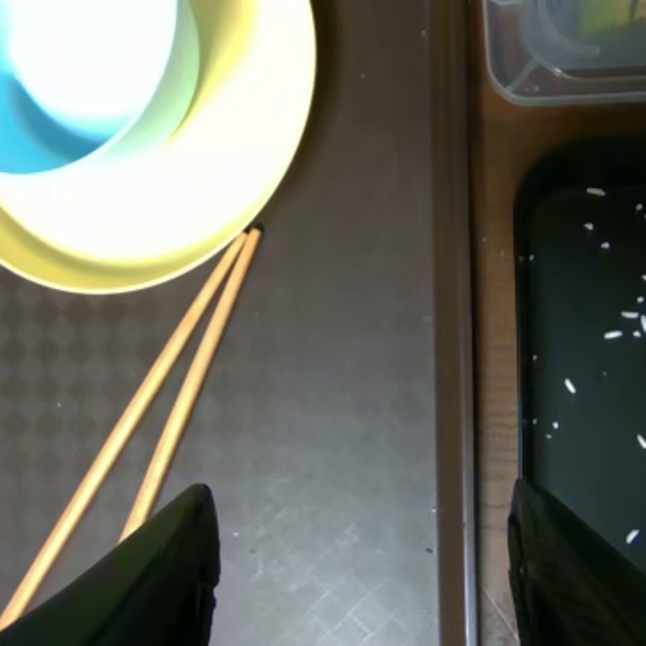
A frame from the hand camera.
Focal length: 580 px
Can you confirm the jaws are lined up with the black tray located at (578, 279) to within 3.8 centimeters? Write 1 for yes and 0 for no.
0
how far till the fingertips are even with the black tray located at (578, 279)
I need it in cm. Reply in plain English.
Along the gripper's pointing direction, the black tray located at (578, 279) lies ahead of the fingertips by 14.4 centimeters.
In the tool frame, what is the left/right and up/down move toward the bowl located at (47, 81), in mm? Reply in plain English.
The in-plane displacement from the gripper axis to the bowl located at (47, 81) amounts to 143 millimeters to the left and 61 millimeters up.
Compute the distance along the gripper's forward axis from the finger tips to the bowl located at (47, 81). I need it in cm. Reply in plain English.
The approach depth from the fingertips to the bowl located at (47, 81) is about 21.7 centimeters.
